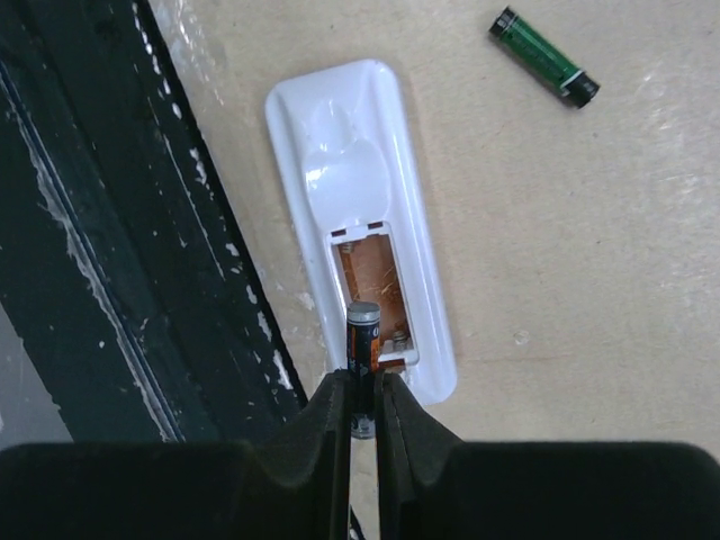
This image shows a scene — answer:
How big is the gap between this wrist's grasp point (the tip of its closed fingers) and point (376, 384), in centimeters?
3.2

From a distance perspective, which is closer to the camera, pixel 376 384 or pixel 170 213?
pixel 376 384

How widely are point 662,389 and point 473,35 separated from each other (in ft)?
0.527

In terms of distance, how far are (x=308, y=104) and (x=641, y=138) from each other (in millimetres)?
121

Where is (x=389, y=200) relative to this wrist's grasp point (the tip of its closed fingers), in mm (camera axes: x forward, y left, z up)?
(24, -9, 52)

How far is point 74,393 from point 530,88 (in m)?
0.233

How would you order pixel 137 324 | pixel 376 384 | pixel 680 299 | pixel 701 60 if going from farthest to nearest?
pixel 137 324 → pixel 680 299 → pixel 701 60 → pixel 376 384

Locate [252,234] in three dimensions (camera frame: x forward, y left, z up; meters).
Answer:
(0.203, 0.044, 0.015)

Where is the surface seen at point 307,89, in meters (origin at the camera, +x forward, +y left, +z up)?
(0.167, 0.018, 0.061)

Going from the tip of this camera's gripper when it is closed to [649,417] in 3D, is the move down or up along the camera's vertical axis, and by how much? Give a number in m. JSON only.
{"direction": "down", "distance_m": 0.035}

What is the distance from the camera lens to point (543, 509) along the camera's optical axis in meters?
0.030

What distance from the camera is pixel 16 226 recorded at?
20.6 cm

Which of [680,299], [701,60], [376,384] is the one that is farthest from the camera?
[680,299]

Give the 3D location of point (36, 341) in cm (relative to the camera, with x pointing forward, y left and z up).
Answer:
(22.0, 14.5, -3.2)

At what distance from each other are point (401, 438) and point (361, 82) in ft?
0.407

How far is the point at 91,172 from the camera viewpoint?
200 millimetres

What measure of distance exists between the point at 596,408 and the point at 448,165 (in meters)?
0.121

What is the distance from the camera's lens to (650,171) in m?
0.178

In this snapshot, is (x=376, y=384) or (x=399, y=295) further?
(x=399, y=295)

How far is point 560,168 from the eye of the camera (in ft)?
0.594

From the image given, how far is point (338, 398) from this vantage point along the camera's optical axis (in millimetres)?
103

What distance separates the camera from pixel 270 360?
214 millimetres

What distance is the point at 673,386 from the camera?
0.650 feet

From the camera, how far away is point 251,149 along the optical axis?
0.194 metres

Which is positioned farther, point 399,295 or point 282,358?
point 282,358

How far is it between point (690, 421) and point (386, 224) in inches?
6.13

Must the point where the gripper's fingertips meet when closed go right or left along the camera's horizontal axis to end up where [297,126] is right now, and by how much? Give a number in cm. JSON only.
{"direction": "left", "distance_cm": 2.3}
